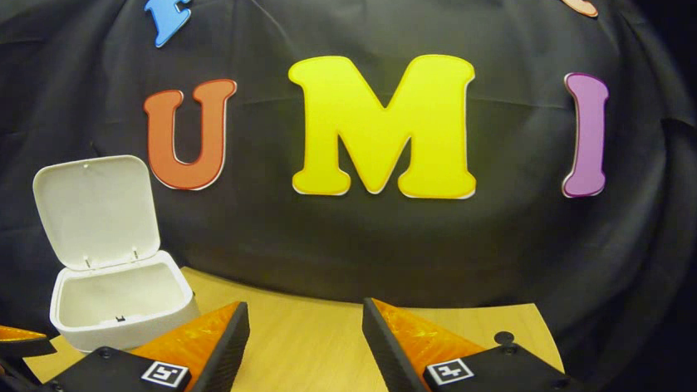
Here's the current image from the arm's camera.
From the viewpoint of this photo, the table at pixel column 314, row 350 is 464 mm away.
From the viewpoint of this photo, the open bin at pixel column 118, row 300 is 293 mm away.
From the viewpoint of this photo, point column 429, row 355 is 86 mm away.
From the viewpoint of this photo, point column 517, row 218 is 459 mm away.
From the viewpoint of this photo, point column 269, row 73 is 485 mm away.
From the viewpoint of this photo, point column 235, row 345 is 103 mm away.
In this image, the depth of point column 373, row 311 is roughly 131 mm.
